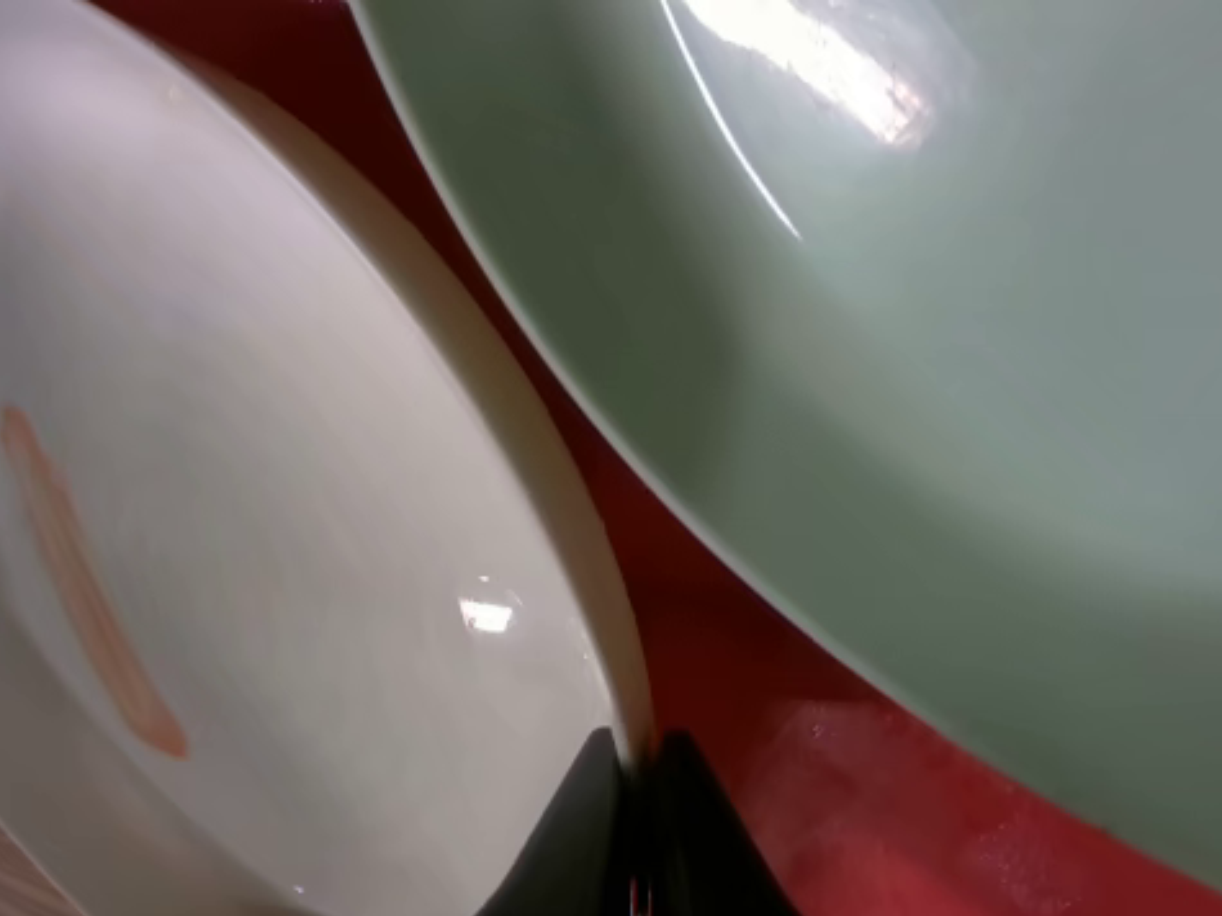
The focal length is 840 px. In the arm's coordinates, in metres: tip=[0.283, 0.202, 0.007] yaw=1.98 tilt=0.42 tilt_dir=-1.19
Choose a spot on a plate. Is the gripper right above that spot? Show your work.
Plate: at (984, 281)
Where the gripper would land: (698, 672)
Gap right in the picture ≈ 0.027 m
Gap up in the picture ≈ 0.055 m
Picture right, in the arm's axes = (cos(yaw), sin(yaw)) = (cos(1.98), sin(1.98)) = (-0.398, 0.917)
Picture up, in the arm's axes = (-sin(yaw), cos(yaw)) = (-0.917, -0.398)
Move = gap right × picture right + gap up × picture up = 0.027 × (-0.398, 0.917) + 0.055 × (-0.917, -0.398) = (-0.061, 0.003) m
Target = tip + move = (0.283, 0.202) + (-0.061, 0.003) = (0.222, 0.205) m
Length of the move = √((-0.061)² + 0.003²) = 0.061 m
Lined up (within 0.02 m)? 0.061 ≥ 0.02, so no
